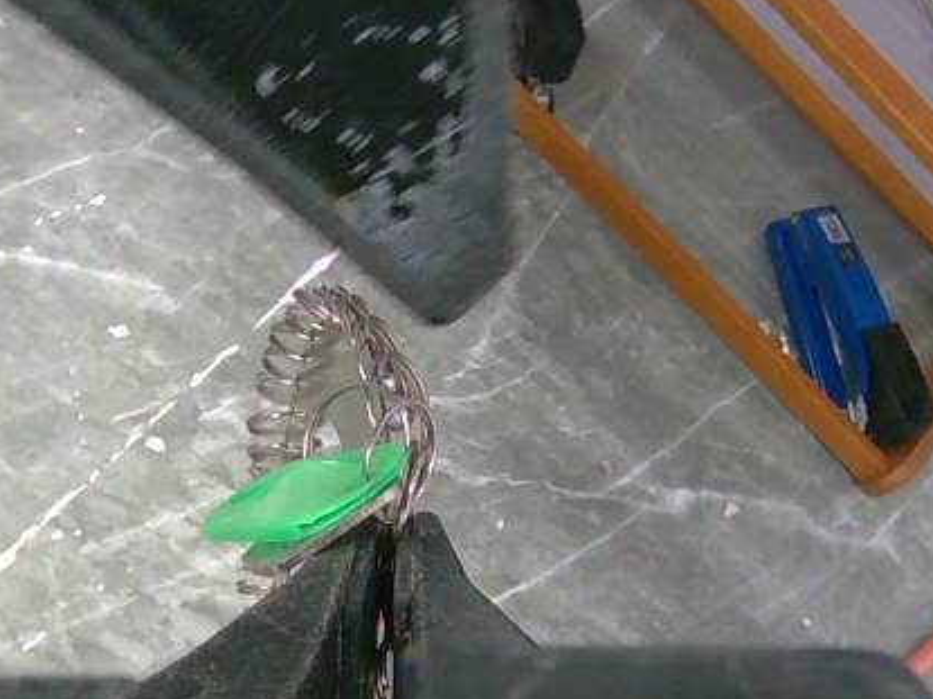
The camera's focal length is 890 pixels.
Q1. To crop away whatever lies beyond the blue stapler, on the side opposite the green key seen at 313,493, which edge of the image would you trim, right or left?
A. right
B. left
A1. A

Q2. If the arm must stay on the far side of the green key seen at 313,493 from the blue stapler, which side of the green key seen at 313,493 should it be on, right or left?
A. left
B. right
A2. A

Q3. If the picture loses rows of pixels from its top, does the green key seen at 313,493 outlast the blue stapler?
A. no
B. yes
A3. B

